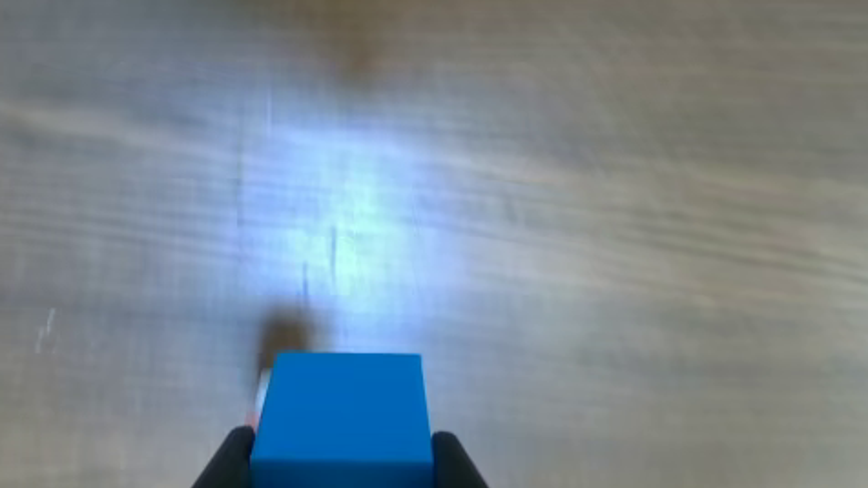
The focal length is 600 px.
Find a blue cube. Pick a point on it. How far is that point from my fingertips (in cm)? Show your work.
Where the fingertips would meet: at (352, 462), depth ≈ 9.9 cm
Blue cube: at (343, 463), depth ≈ 7.9 cm
Ahead = object depth − fingertip depth = 7.9 − 9.9 = -2.0 cm
Right of the fingertips ≈ -0.1 cm
Down from the fingertips ≈ -0.6 cm
Distance = √(ahead² + right² + down²) = √((-2.0)² + (-0.1)² + (-0.6)²) = 2.1 cm
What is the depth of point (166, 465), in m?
0.27
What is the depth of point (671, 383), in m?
0.25
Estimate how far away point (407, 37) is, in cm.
19.8
